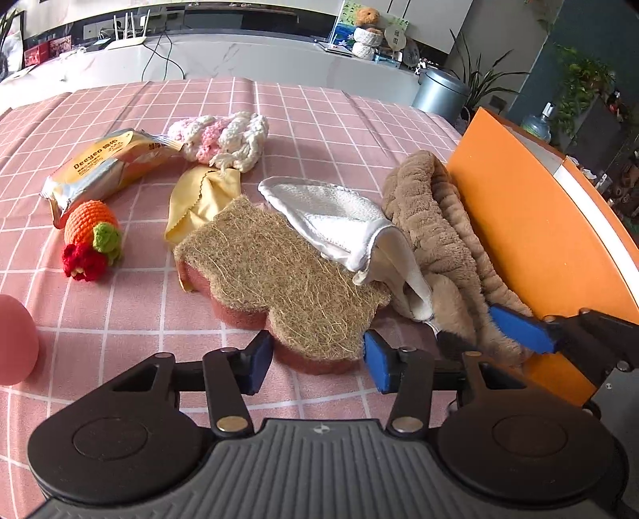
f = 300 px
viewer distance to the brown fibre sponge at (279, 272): 161 mm
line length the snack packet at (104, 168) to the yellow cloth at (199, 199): 86 mm
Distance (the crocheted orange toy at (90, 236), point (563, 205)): 327 mm
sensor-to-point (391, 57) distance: 1267 mm
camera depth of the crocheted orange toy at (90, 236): 143 mm
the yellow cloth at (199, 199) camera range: 216 mm
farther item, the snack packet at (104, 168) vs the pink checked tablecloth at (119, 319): the snack packet
